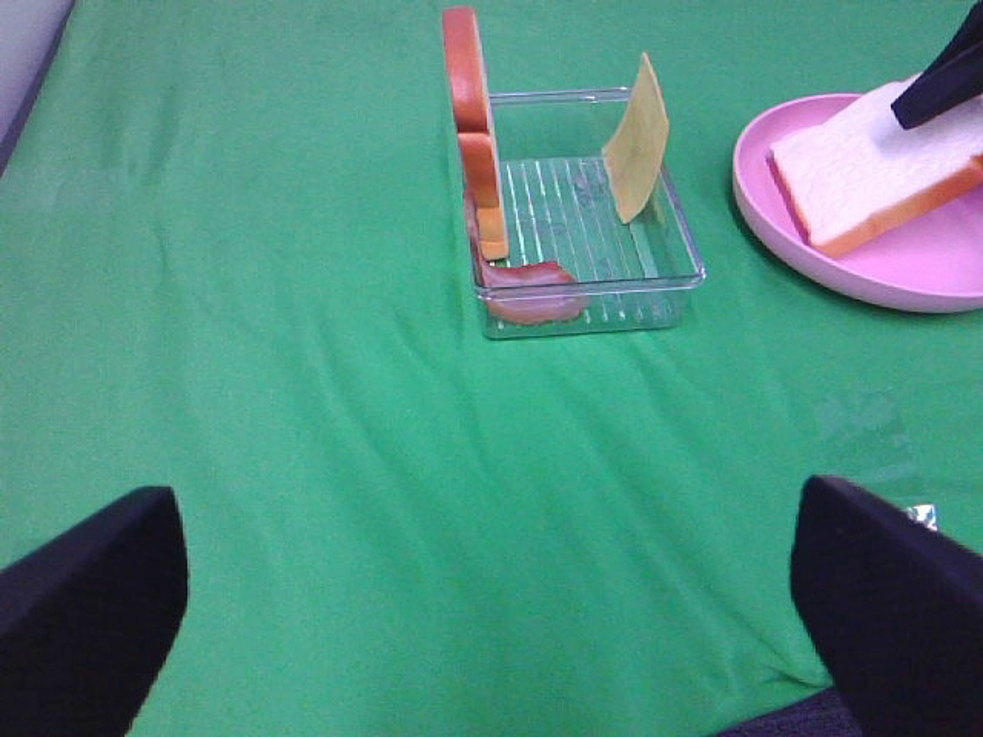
I need to line up with the green cloth seen at [458, 533]. How far sideways? Give it in centimeters. Reply in plain English.
Answer: 1.2 cm to the left, more or less.
how far till the fingertips are even with the green cloth seen at [458, 533]
Give it in centimeters. Reply in plain English.
Answer: Approx. 21.8 cm.
